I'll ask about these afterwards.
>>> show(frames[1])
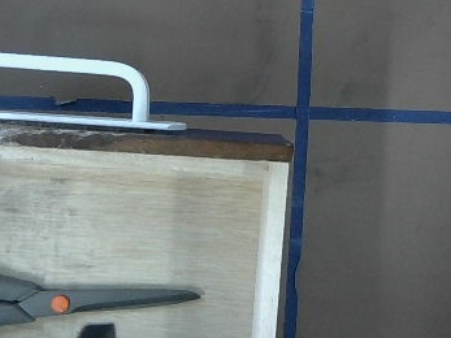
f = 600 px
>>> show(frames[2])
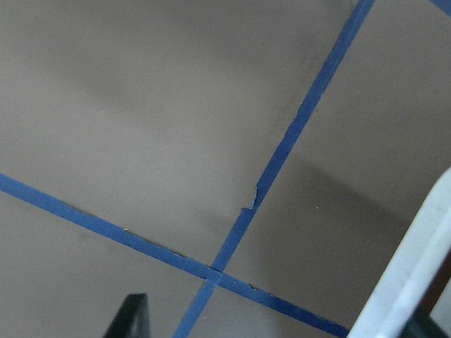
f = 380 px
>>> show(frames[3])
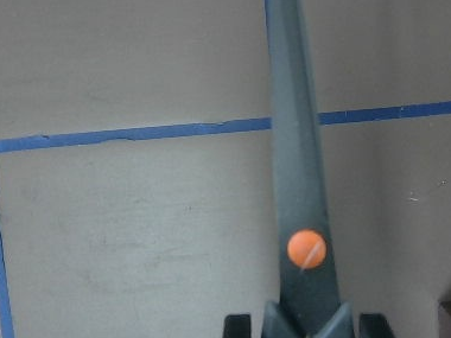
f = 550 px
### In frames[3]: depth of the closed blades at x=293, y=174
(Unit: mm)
143 mm.

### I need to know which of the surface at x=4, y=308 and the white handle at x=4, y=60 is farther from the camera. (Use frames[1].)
The surface at x=4, y=308.

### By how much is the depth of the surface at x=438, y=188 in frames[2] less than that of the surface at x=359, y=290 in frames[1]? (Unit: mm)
345 mm.

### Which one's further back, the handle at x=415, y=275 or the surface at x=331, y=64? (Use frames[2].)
The surface at x=331, y=64.

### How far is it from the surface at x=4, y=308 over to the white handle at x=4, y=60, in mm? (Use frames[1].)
145 mm.

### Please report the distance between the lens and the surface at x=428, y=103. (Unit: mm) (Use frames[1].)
457 mm.

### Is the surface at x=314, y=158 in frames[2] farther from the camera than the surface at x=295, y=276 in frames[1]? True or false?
False.

